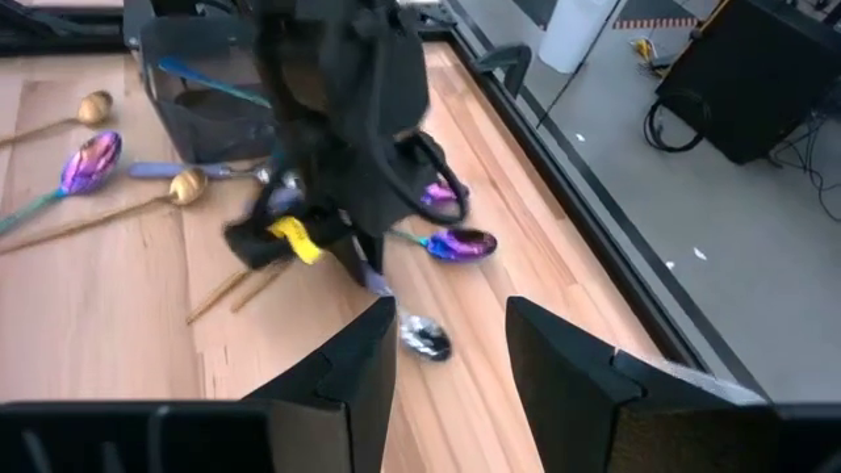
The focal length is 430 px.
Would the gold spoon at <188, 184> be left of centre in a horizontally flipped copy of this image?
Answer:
no
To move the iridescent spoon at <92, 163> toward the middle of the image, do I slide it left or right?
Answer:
right
